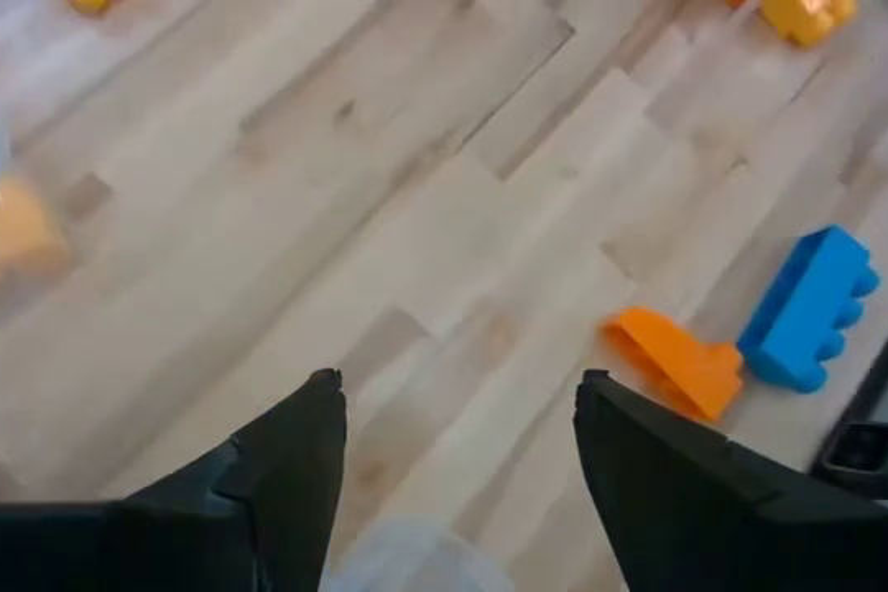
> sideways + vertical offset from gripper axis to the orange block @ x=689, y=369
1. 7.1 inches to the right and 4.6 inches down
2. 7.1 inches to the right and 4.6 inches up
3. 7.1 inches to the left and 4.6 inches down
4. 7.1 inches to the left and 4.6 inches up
1. 7.1 inches to the right and 4.6 inches down
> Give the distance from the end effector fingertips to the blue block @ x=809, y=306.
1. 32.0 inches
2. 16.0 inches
2. 16.0 inches
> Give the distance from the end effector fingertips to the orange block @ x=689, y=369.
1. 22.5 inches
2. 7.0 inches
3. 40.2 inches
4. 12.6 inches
4. 12.6 inches
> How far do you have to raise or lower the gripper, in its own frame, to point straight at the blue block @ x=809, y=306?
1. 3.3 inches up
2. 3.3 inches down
2. 3.3 inches down
